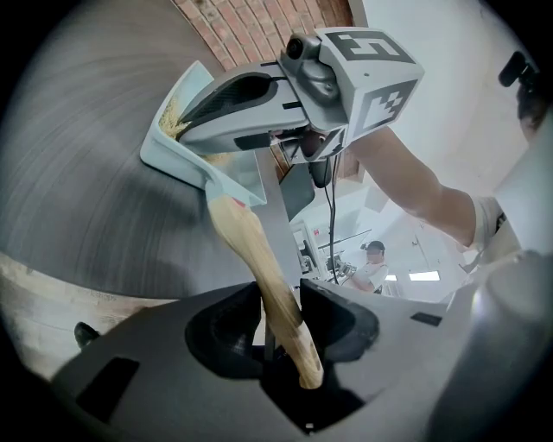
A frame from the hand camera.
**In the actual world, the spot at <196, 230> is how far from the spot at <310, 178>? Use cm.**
About 102.2 cm, straight-line.

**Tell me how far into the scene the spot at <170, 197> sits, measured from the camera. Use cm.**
About 8.6 cm from the camera.

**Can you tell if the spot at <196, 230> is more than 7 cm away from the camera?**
yes

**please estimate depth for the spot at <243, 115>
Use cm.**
I'd estimate 7.5 cm.

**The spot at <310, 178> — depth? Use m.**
I'd estimate 1.010 m.

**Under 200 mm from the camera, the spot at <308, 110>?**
yes

